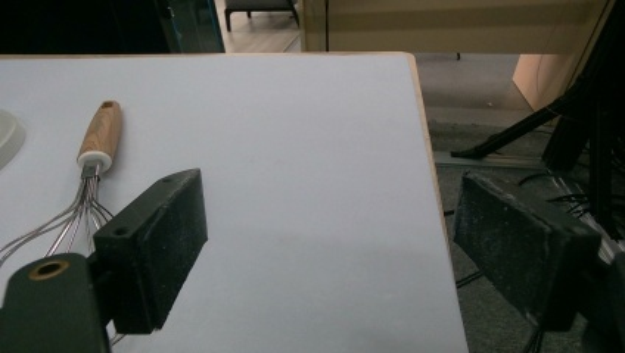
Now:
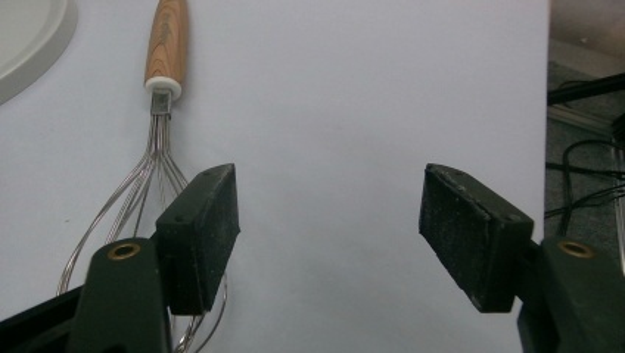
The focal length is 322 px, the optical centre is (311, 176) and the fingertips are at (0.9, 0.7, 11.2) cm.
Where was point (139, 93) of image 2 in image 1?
[73, 174]
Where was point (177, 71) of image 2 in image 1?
[107, 147]
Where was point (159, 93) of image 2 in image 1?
[90, 165]
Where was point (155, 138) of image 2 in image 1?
[84, 191]
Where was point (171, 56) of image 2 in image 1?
[102, 138]
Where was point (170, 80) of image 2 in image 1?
[100, 152]
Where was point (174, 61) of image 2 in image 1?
[105, 140]
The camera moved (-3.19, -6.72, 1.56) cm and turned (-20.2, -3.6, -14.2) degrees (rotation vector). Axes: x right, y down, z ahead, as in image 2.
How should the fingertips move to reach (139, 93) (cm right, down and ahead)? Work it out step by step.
In image 1: (73, 174)
Lens distortion: small
Without the rotation = (73, 174) rotated by (20.2, 3.6, 14.2) degrees = (104, -2)
Parallax in y = -2 − 93 = -95 px
Pixels from centre = -2 − 176 = -178 px
Depth = (focal length × move down − pixels from centre × move ahead) / parallax = (322 × (-6.72) − (-178) × 1.56) / (-95) = (-2163.84 − (-277.68)) / (-95) = -1886.16 / (-95) = 19.9 cm
Right of the camera ≈ -10.8 cm
Down from the camera ≈ -5.2 cm
Offset = (right, down, depth) − fingertips = (-10.8, -5.2, 19.9) − (0.9, 0.7, 11.2) = (-11.7, -5.9, 8.7) cm
Would the fingertips close on that exact spot? no
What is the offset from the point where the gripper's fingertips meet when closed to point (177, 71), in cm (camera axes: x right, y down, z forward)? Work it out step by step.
In image 1: (107, 147)
Lens distortion: small
Without the rotation = (107, 147) rotated by (20.2, 3.6, 14.2) degrees = (139, -26)
Parallax in y = -26 − 71 = -97 px
Pixels from centre = -26 − 176 = -202 px
Depth = (focal length × move down − pixels from centre × move ahead) / parallax = (322 × (-6.72) − (-202) × 1.56) / (-97) = (-2163.84 − (-315.12)) / (-97) = -1848.72 / (-97) = 19.1 cm
Right of the camera = (x − centre x) × depth / focal length = (177 − 311) × 19.1 / 322 = -7.9 cm
Down from the camera = (y − centre y) × depth / focal length = (71 − 176) × 19.1 / 322 = -6.2 cm
Offset = (right, down, depth) − fingertips = (-7.9, -6.2, 19.1) − (0.9, 0.7, 11.2) = (-8.8, -6.9, 7.9) cm
Would the fingertips close on that exact spot? no
